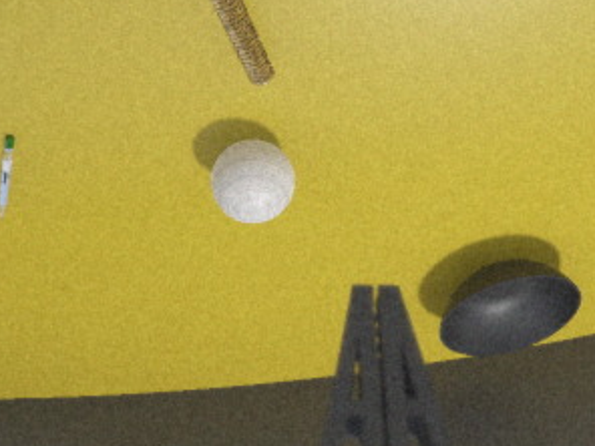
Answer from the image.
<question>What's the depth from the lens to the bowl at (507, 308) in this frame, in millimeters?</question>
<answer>720</answer>
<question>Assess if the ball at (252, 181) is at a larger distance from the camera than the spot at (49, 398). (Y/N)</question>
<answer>N</answer>
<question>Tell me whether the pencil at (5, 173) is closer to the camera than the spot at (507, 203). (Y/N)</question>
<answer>Y</answer>
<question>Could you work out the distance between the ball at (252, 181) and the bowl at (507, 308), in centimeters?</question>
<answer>40.5</answer>
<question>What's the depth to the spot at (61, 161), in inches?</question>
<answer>20.2</answer>
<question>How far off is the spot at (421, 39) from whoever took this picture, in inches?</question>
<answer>17.4</answer>
